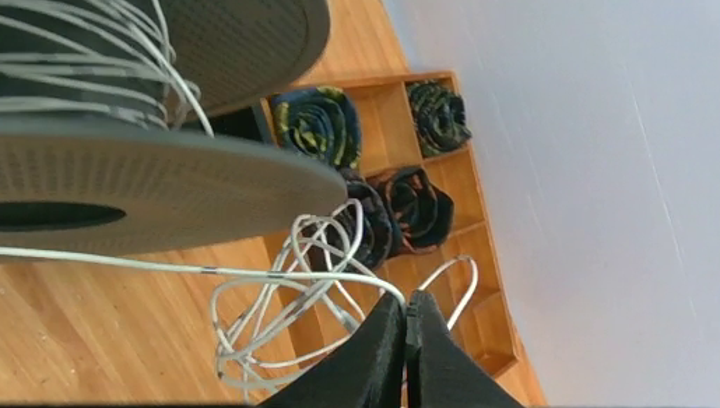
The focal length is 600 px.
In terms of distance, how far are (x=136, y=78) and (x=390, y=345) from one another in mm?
116

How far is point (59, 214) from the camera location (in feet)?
0.65

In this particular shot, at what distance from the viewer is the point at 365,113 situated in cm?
63.1

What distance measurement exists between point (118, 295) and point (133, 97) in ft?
1.03

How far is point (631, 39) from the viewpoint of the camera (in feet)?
1.73

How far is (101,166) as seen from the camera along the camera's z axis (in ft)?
0.49

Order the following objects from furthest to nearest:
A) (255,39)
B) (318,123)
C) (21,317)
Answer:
(318,123)
(21,317)
(255,39)

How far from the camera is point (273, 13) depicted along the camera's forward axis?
200mm

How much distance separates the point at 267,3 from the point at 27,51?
0.07 meters

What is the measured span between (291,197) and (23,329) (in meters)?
0.31

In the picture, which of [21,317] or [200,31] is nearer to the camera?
[200,31]

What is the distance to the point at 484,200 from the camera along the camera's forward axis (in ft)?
2.23

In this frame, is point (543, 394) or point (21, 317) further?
point (543, 394)

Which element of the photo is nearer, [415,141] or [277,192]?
[277,192]

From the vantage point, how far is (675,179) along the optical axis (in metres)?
0.55

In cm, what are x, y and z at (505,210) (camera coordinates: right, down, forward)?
(17.5, 0.8, 70.8)

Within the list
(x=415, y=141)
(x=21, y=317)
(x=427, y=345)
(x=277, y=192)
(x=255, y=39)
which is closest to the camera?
(x=427, y=345)

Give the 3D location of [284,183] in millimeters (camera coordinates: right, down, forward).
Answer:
(-21, -6, 179)

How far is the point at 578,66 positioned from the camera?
57.2cm

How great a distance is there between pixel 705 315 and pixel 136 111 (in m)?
0.61

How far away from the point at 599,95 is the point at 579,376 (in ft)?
1.24

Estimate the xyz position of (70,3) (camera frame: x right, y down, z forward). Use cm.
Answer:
(-7.2, -5.0, 16.2)

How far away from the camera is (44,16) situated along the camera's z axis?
0.16 m
